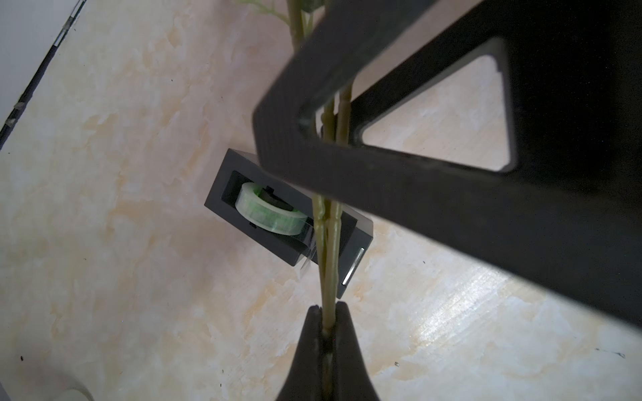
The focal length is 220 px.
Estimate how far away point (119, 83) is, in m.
0.240
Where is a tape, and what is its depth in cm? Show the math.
Location: (267, 213)
Opposite edges: (239, 193), (300, 232)
Span in the image = sqrt((300 - 239)**2 + (232 - 193)**2) = 72 px
Actual span ~ 4.6 cm
Distance = focal length * actual span / span in the image = 220 * 4.6 / 72 = 14.1 cm
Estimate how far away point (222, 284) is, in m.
0.221
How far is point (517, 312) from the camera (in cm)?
16.9
